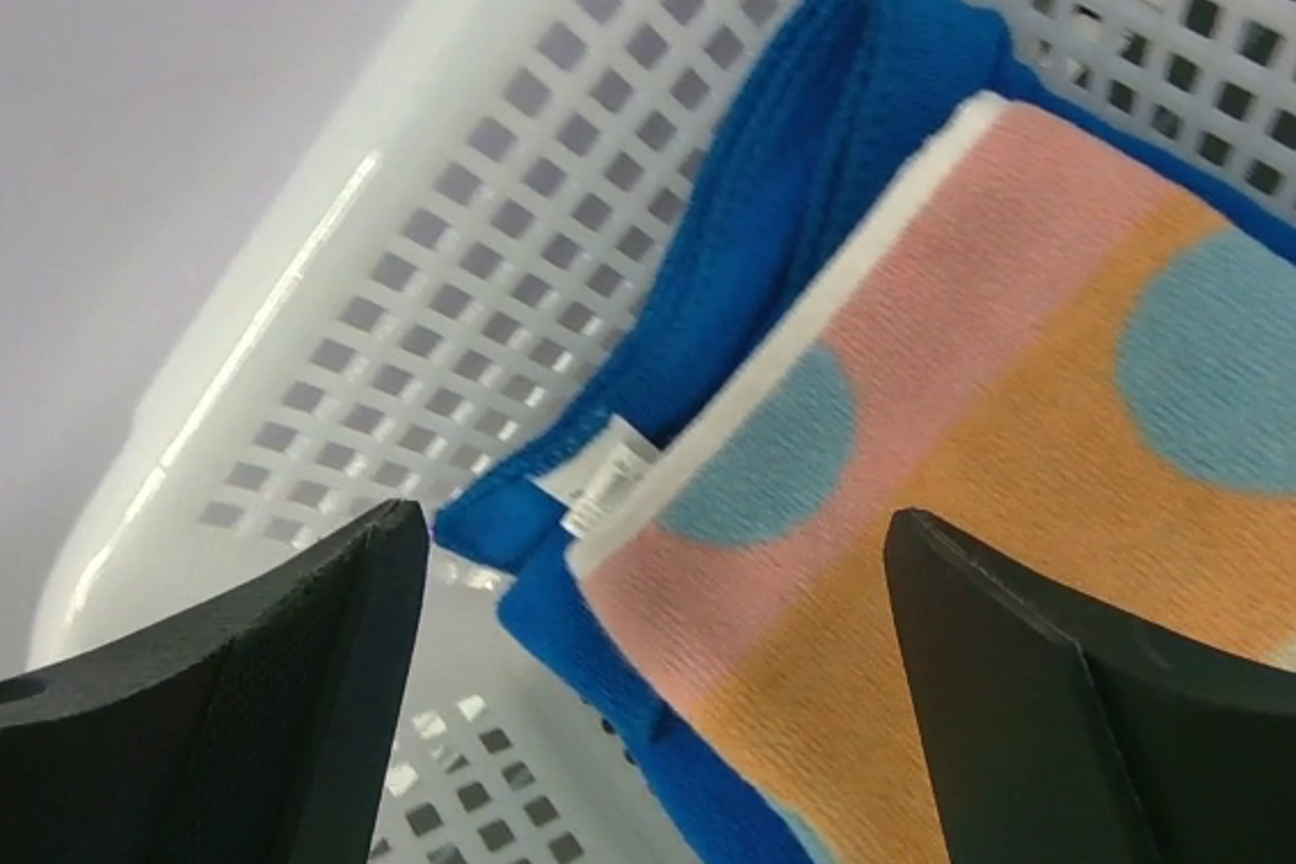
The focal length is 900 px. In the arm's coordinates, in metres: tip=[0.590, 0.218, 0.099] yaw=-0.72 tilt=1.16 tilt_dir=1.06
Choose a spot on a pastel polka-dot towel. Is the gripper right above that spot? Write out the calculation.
Pastel polka-dot towel: at (1041, 444)
Spot straight below the gripper: (713, 548)
Gap right in the image ≈ 0.059 m
Gap up in the image ≈ 0.016 m
Image right, in the arm's axes = (cos(yaw), sin(yaw)) = (cos(-0.72), sin(-0.72)) = (0.752, -0.659)
Image up, in the arm's axes = (-sin(yaw), cos(yaw)) = (0.659, 0.752)
Move = gap right × image right + gap up × image up = 0.059 × (0.752, -0.659) + 0.016 × (0.659, 0.752) = (0.055, -0.027) m
Goal = tip + move = (0.590, 0.218) + (0.055, -0.027) = (0.645, 0.191) m
Distance to move = √(0.055² + (-0.027)²) = 0.061 m
Lined up (within 0.02 m)? 0.061 ≥ 0.02, so no
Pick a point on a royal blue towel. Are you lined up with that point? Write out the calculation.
Royal blue towel: at (766, 147)
Spot straight below the gripper: (713, 548)
Gap right in the image ≈ 0.012 m
Gap up in the image ≈ 0.084 m
Image right, in the arm's axes = (cos(yaw), sin(yaw)) = (cos(-0.72), sin(-0.72)) = (0.752, -0.659)
Image up, in the arm's axes = (-sin(yaw), cos(yaw)) = (0.659, 0.752)
Move = gap right × image right + gap up × image up = 0.012 × (0.752, -0.659) + 0.084 × (0.659, 0.752) = (0.064, 0.055) m
Goal = tip + move = (0.590, 0.218) + (0.064, 0.055) = (0.654, 0.273) m
Distance to move = √(0.064² + 0.055²) = 0.084 m
Lined up (within 0.02 m)? 0.084 ≥ 0.02, so no
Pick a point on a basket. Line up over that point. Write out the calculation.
Basket: at (469, 261)
Spot straight below the gripper: (713, 548)
Gap right in the image ≈ -0.044 m
Gap up in the image ≈ 0.059 m
Image right, in the arm's axes = (cos(yaw), sin(yaw)) = (cos(-0.72), sin(-0.72)) = (0.752, -0.659)
Image up, in the arm's axes = (-sin(yaw), cos(yaw)) = (0.659, 0.752)
Move = gap right × image right + gap up × image up = -0.044 × (0.752, -0.659) + 0.059 × (0.659, 0.752) = (0.006, 0.073) m
Goal = tip + move = (0.590, 0.218) + (0.006, 0.073) = (0.596, 0.291) m
Distance to move = √(0.006² + 0.073²) = 0.073 m
Already lined up (within 0.02 m)? 0.073 ≥ 0.02, so no
